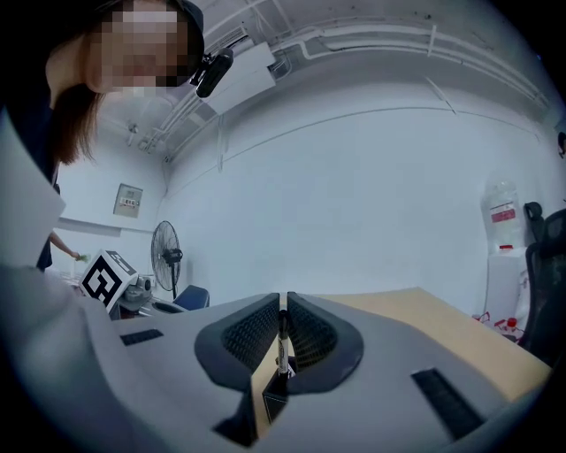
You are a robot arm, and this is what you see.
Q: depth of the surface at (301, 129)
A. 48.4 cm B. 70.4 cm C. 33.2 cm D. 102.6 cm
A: D.
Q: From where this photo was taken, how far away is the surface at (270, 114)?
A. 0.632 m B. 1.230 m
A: B.
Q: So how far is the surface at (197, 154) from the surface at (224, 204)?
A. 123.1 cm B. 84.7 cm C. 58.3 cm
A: A.
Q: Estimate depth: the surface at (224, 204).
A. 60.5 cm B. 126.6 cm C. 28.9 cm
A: B.
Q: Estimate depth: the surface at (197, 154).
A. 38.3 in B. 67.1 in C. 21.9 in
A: B.
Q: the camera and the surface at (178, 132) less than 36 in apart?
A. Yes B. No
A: B.
